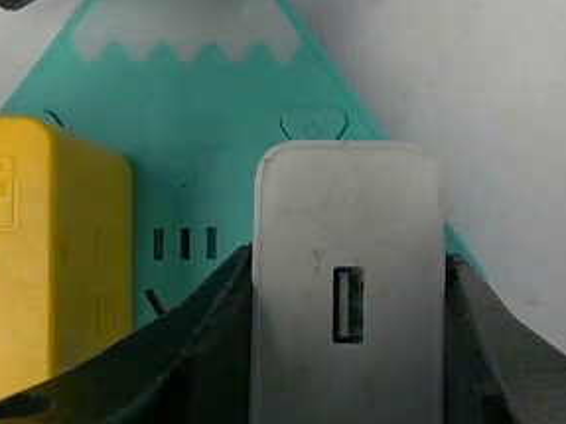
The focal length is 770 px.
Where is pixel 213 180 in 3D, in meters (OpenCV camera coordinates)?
(-0.016, -0.008, 0.189)

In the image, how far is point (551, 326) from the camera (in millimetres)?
218

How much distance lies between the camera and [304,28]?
7.61 inches

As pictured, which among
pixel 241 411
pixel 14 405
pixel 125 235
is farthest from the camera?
pixel 125 235

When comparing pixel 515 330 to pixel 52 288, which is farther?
pixel 52 288

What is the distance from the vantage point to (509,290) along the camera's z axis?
0.725 feet

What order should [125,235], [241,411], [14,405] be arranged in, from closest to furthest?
[14,405] → [241,411] → [125,235]

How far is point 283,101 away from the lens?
0.191 meters

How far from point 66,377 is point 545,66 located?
0.195 meters

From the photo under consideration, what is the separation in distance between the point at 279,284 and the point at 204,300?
0.049 ft

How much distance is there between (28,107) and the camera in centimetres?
19.2

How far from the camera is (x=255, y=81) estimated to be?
0.629ft

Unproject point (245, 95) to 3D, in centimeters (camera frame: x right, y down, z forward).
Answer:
(-0.9, -2.9, 19.2)

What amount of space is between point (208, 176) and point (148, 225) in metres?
0.018

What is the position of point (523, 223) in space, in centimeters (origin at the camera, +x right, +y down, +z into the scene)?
(7.2, 0.4, 22.6)

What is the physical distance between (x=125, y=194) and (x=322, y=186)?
2.80 inches

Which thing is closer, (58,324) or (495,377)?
(495,377)

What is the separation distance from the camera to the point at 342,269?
0.412ft

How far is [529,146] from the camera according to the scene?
0.232 meters

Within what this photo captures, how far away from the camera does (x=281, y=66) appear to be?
0.631 ft

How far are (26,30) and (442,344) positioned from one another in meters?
0.178

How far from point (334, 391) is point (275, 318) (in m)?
0.015

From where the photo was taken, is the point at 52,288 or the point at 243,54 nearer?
the point at 52,288
